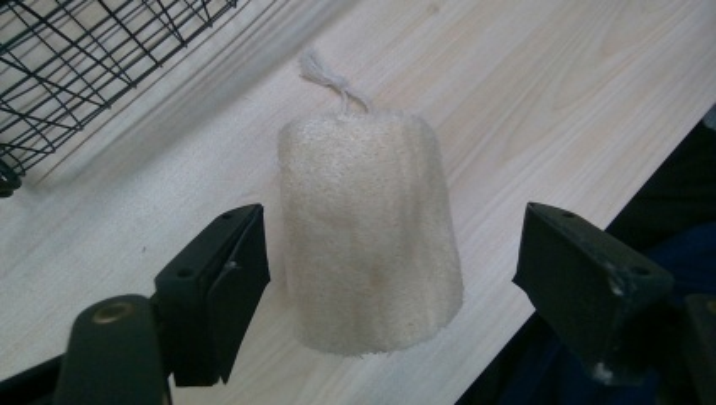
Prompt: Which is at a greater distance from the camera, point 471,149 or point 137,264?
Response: point 471,149

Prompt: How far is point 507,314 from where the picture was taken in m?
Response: approx. 0.195 m

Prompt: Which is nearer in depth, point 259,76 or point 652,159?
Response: point 259,76

